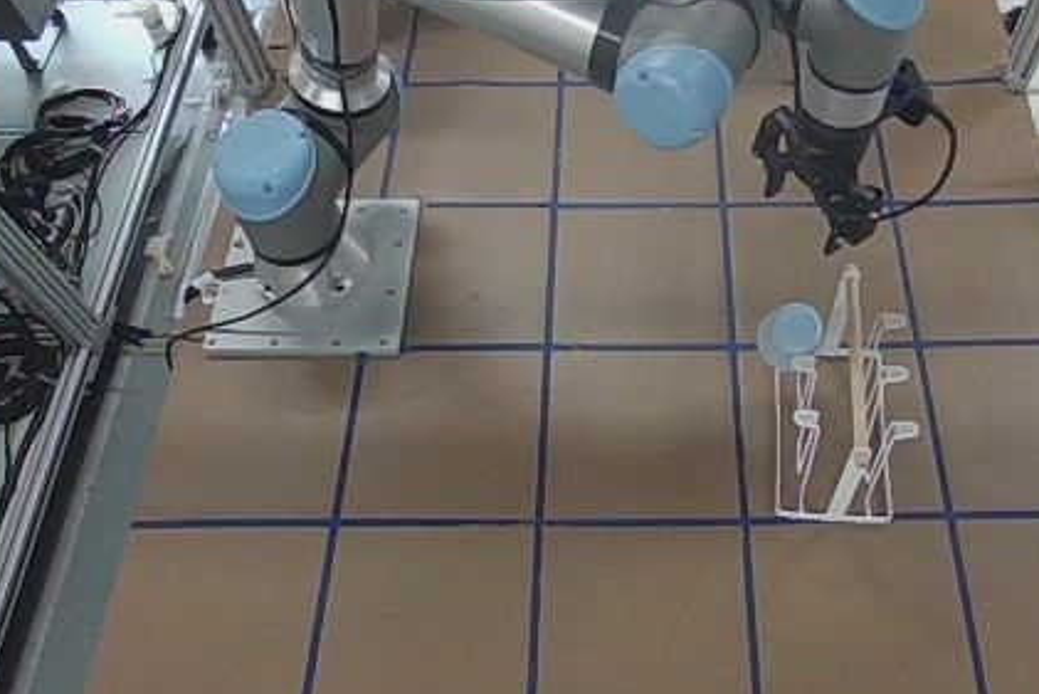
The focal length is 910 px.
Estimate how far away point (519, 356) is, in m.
1.173
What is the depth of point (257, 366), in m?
1.164
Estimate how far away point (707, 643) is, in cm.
99.4
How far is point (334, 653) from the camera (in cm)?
98.7
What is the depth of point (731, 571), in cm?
103.0
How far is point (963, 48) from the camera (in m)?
1.452
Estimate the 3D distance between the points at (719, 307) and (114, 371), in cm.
153.0
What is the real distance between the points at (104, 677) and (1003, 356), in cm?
111.2
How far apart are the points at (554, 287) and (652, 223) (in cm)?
17.5
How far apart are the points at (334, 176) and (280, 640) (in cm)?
53.7
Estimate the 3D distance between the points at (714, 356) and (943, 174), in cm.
46.4
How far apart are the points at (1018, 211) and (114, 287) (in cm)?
187.7
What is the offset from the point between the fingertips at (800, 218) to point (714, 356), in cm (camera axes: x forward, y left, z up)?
22.1, 7.1, -13.6
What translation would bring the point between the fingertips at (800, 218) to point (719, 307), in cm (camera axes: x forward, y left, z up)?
25.7, 6.2, -6.9
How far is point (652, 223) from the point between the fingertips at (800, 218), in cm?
36.6
